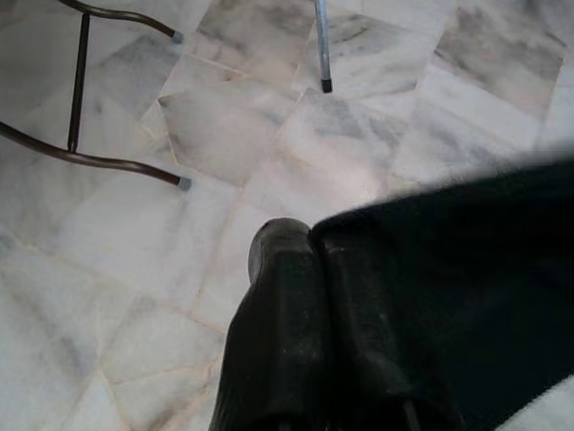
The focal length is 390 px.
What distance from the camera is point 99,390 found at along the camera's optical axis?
65.2 centimetres

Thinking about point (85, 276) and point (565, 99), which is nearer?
point (85, 276)

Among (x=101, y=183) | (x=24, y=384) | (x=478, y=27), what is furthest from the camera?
(x=478, y=27)

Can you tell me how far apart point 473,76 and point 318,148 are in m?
0.452

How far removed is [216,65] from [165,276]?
544mm

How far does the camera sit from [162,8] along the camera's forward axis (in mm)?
1038

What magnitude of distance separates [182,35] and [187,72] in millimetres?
131

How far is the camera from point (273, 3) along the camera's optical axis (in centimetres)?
105.3

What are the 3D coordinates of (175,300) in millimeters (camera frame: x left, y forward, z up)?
(207, 711, -159)

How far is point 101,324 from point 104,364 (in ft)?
0.230

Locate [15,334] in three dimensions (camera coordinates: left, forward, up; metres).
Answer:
(0.490, 0.684, -0.215)

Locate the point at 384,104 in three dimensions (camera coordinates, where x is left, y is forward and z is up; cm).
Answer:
(-23.3, 90.4, 26.4)

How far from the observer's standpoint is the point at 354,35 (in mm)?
1001

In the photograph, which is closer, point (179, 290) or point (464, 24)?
point (179, 290)

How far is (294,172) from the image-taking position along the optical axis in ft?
2.712

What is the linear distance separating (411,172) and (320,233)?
805 mm

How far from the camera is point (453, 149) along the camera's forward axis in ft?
2.806

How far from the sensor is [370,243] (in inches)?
2.83

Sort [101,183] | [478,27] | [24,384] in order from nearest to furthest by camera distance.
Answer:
1. [24,384]
2. [101,183]
3. [478,27]

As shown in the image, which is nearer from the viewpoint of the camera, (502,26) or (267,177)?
(267,177)

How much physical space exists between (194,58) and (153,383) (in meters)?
0.749

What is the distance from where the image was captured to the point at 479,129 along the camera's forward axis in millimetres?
877

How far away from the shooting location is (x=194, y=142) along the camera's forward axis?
0.849 metres
